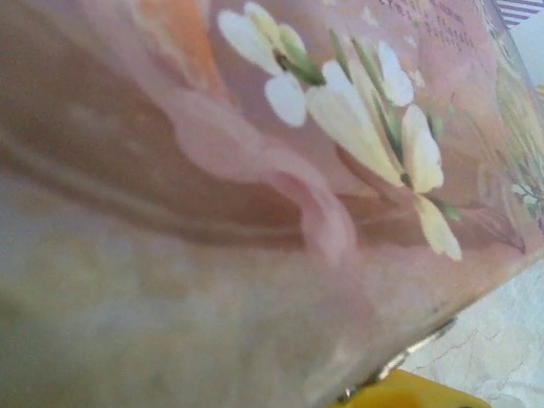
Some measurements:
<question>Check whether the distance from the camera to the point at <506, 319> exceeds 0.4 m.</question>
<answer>no</answer>
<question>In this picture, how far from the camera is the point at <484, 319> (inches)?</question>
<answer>9.7 in</answer>
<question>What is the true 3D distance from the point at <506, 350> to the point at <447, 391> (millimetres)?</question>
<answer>230 mm</answer>
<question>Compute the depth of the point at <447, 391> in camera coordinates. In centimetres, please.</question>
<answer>6.7 cm</answer>
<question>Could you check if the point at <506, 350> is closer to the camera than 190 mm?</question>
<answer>no</answer>
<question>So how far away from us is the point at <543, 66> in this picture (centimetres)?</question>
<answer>54.9 cm</answer>
